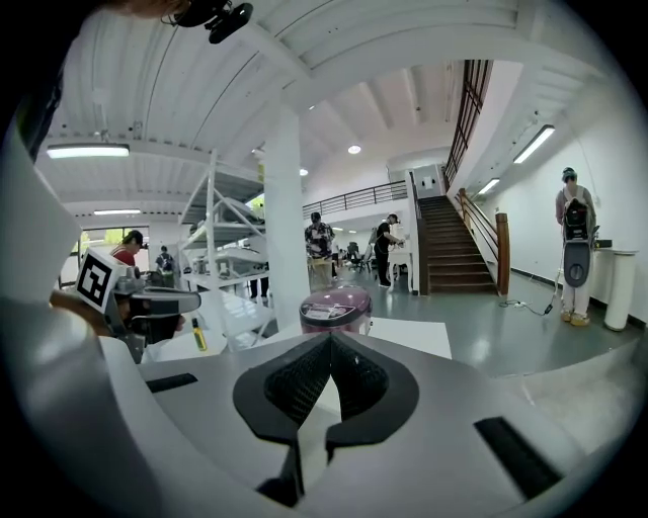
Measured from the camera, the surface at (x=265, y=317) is 1.30 metres away.
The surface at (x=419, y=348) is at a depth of 0.52 metres.
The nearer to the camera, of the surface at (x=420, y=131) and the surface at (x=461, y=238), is the surface at (x=461, y=238).
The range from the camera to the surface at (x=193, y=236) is 1.11 metres.
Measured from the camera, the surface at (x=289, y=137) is 1.15 metres away.
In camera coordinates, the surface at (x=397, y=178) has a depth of 6.41 metres.
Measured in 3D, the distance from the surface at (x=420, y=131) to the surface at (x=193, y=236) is 8.55 metres.
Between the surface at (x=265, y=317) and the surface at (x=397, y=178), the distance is 7.62 metres.
